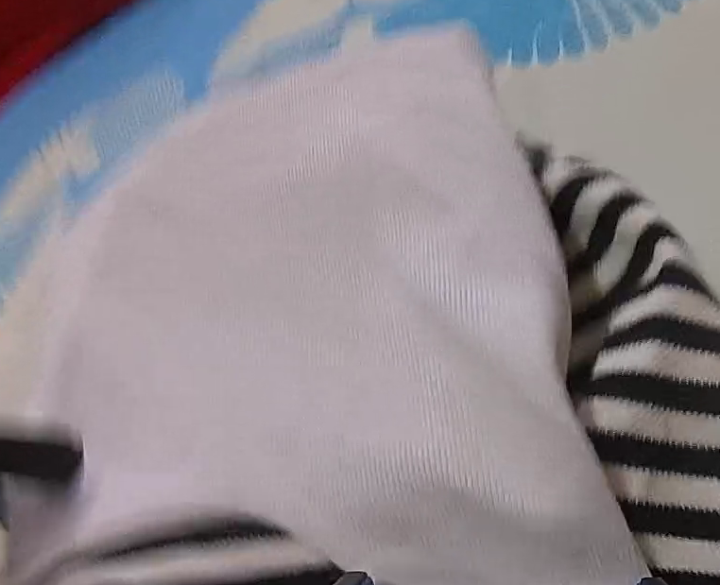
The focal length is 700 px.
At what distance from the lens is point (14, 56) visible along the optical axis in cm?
92.5

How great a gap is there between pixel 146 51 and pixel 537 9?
1.638 feet

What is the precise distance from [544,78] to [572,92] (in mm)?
23

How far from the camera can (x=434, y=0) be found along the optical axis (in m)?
0.454

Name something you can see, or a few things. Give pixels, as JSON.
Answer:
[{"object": "striped sleeve", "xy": [690, 396]}, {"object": "garment", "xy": [342, 319]}]

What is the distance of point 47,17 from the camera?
89.1cm

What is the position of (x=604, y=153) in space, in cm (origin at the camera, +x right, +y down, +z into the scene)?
(10.0, -6.1, 28.3)

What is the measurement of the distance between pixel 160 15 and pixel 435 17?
0.508 metres

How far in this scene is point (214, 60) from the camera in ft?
1.939

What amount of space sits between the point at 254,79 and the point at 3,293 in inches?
10.75

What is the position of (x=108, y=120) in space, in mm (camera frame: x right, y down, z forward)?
(-251, -175, 654)

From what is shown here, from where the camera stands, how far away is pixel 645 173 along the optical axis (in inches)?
10.42

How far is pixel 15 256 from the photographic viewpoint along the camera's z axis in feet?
1.916

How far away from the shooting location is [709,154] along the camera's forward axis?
0.835 feet

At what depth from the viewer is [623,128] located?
0.941 feet
